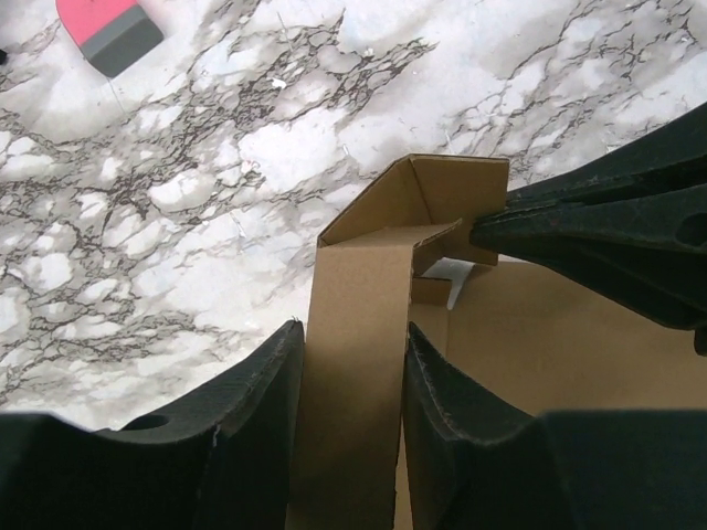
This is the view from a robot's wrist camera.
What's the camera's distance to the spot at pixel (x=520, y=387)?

237 mm

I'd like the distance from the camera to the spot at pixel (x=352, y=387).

122 mm

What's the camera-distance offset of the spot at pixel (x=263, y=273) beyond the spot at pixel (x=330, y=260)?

138 mm

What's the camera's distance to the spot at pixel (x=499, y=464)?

43 mm

